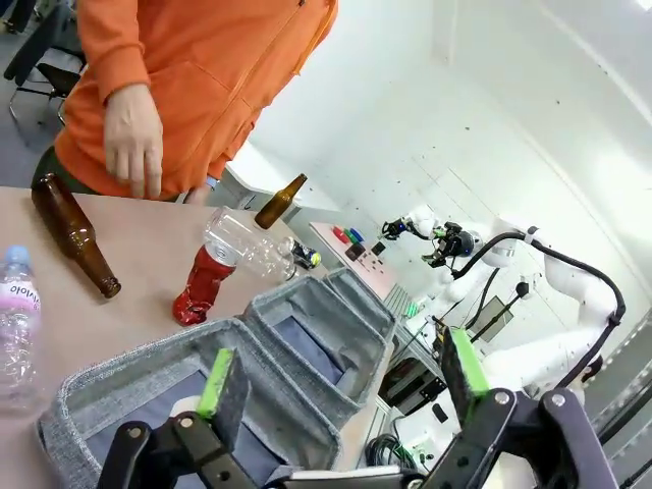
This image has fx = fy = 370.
Any idea how far the surface at (270, 42) is from the surface at (460, 90)? Give it in mm. Reply in plain English. -> A straight line from the surface at (270, 42) to the surface at (460, 90) would be 2979 mm long.
What depth would a depth sensor at the camera report for the surface at (359, 363)? Give it in mm. Reply in plain English. -> The surface at (359, 363) is at a depth of 725 mm.
Give me the depth of the surface at (460, 90). Give it in mm. Reply in plain English. -> The surface at (460, 90) appears at a camera distance of 3038 mm.
In this picture, how far from the camera is the surface at (623, 347)? Give it in mm. Reply in plain English. -> The surface at (623, 347) lies at roughly 2726 mm from the camera.
